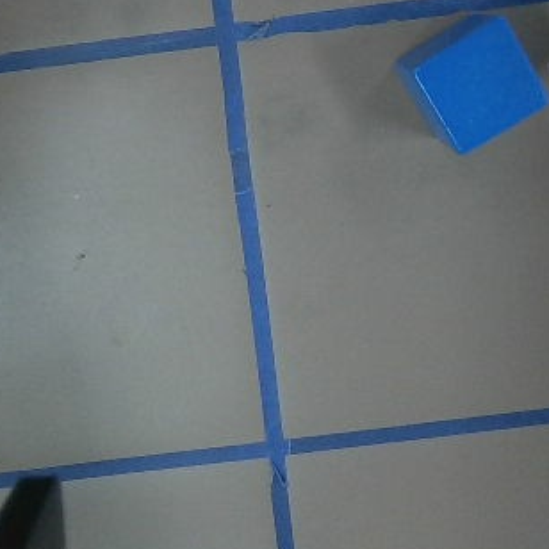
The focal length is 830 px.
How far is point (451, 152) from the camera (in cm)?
44.7
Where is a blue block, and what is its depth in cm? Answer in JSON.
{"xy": [471, 79], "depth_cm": 38.8}
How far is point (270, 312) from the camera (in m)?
0.47
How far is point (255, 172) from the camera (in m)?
0.45
